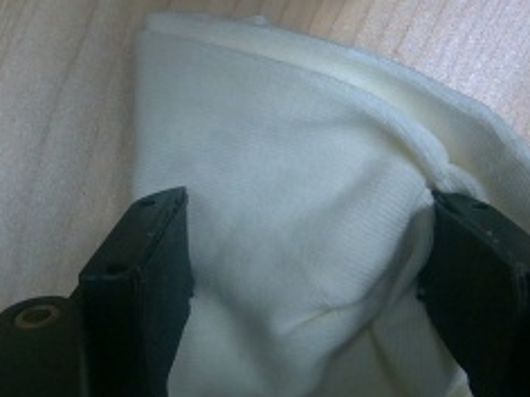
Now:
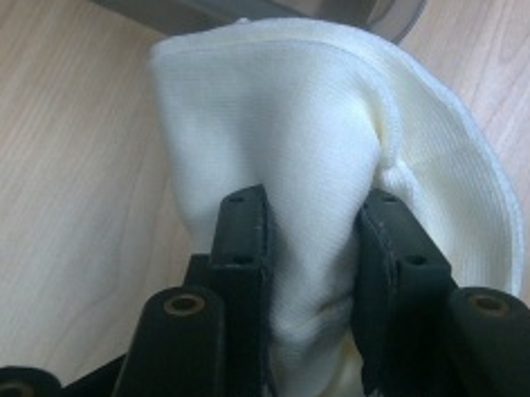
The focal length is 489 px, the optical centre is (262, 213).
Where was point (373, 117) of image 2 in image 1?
moved
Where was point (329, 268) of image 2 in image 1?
moved
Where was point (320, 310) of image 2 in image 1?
moved
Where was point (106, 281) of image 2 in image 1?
out of view
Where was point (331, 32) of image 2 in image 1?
moved
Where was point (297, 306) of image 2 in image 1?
moved
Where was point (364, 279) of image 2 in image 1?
on the gripper
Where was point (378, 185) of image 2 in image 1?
moved
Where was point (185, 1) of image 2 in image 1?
out of view
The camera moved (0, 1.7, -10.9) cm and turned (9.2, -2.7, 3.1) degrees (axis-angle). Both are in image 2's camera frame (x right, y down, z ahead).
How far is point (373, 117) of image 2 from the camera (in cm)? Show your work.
Same point in image 1: it moved, so can't triangulate
Estimated depth ≈ 9.8 cm
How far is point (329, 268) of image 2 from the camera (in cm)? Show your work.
Same point in image 1: it moved, so can't triangulate
Estimated depth ≈ 9.6 cm
